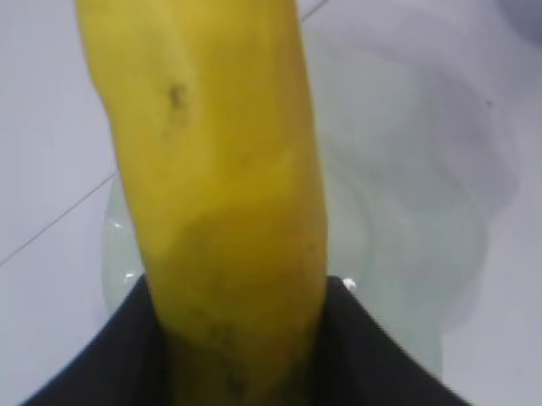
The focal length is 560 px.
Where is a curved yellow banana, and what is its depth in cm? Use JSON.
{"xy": [187, 4], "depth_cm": 7.7}
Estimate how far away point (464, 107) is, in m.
0.298
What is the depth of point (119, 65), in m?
0.082
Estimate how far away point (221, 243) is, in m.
0.087
